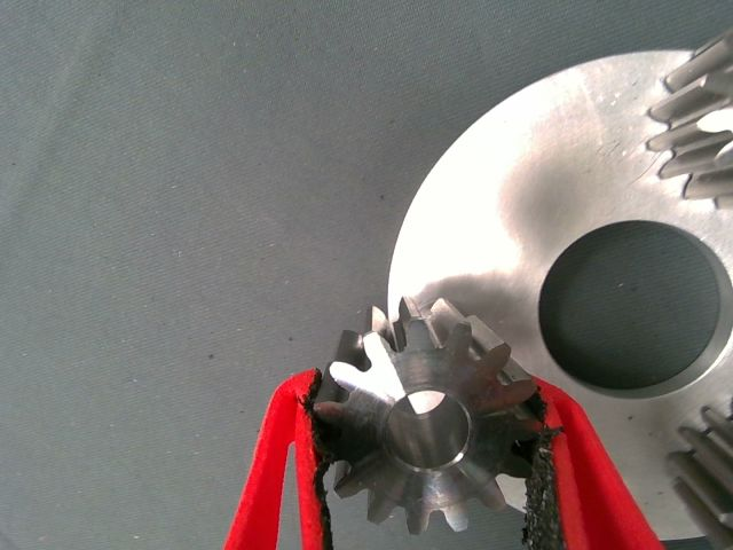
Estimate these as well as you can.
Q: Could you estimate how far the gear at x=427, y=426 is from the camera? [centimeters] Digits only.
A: 8.0
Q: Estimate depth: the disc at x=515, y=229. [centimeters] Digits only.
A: 12.1
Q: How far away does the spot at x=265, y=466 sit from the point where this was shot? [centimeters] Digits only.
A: 7.0
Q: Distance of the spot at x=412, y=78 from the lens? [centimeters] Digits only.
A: 12.7
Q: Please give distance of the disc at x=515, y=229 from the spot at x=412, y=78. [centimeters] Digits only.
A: 5.2
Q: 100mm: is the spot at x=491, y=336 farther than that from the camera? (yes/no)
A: no
